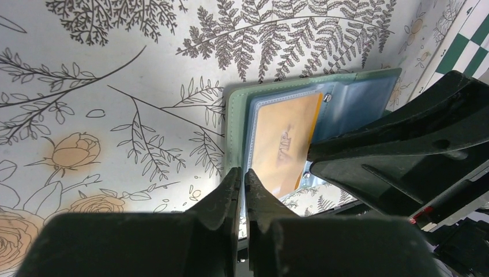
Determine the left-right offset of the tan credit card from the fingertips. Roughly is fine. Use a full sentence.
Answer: The arm's lateral step to align the jaws with the tan credit card is 3 cm right.
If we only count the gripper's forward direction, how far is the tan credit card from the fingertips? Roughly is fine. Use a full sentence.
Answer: Measured along the approach axis, the fingertips are short of the tan credit card by 3 cm.
